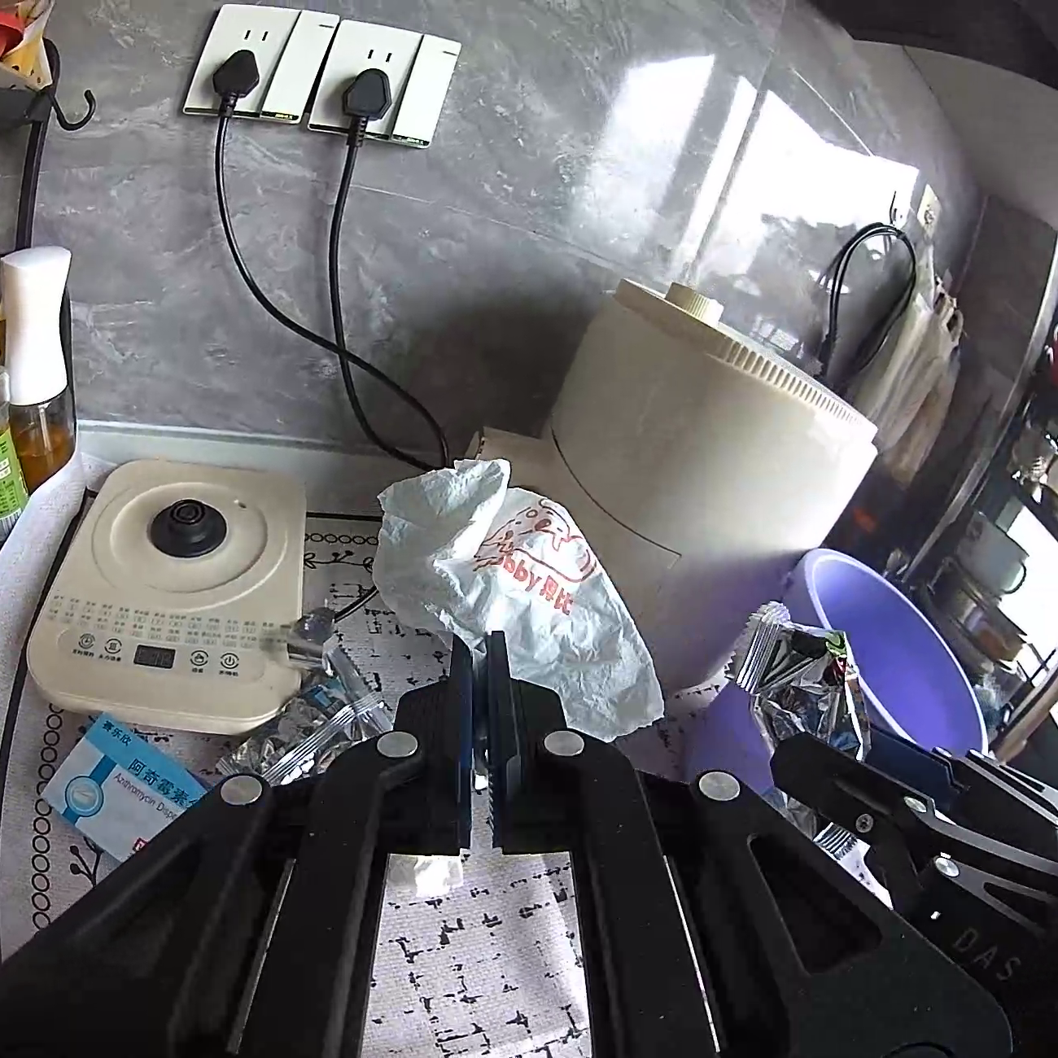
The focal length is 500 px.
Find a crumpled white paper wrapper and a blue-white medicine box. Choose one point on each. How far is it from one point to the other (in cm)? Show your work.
Crumpled white paper wrapper: at (516, 593), depth ≈ 12.8 cm
Blue-white medicine box: at (120, 782), depth ≈ 17.2 cm
Difference in the image plane ≈ 20.9 cm
Depth difference = 17.2 - 12.8 = 4.4 cm
Straight-line distance = sqrt(difference in the image plane^2 + depth difference^2) = sqrt(20.9^2 + 4.4^2) = 21.4 cm
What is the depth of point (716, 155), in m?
0.318
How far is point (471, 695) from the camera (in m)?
0.098
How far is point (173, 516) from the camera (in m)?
0.294
